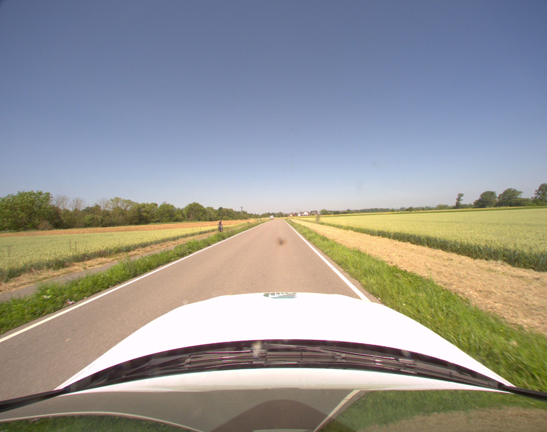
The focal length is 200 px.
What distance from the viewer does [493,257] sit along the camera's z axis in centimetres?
783

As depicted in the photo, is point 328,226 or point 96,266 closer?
point 96,266

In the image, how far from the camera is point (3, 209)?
6622 cm

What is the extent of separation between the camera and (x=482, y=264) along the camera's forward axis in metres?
7.31

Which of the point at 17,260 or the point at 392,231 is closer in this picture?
the point at 17,260

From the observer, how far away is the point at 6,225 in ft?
219

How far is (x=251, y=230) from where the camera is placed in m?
23.4

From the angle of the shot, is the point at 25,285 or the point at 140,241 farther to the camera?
the point at 140,241

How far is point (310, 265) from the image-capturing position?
6.19 metres

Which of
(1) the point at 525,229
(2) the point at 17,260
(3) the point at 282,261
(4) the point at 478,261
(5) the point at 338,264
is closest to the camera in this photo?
(5) the point at 338,264

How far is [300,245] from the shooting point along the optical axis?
10.3 m

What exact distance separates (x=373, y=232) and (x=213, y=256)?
47.2 feet

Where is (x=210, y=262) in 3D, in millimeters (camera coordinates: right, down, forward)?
(-2297, 1633, 7076)

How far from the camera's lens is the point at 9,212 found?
214ft

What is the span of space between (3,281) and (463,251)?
57.6ft

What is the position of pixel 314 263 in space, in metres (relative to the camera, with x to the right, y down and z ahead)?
(1.19, 1.54, 6.47)

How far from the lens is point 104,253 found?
1103cm

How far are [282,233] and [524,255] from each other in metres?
13.7

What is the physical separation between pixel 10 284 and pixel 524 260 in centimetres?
1653

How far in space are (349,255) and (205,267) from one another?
451 cm

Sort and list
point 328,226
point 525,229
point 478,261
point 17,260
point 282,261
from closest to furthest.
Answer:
1. point 282,261
2. point 478,261
3. point 17,260
4. point 525,229
5. point 328,226

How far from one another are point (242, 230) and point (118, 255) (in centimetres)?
1272

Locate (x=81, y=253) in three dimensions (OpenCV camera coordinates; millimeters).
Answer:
(-9427, 1852, 9861)
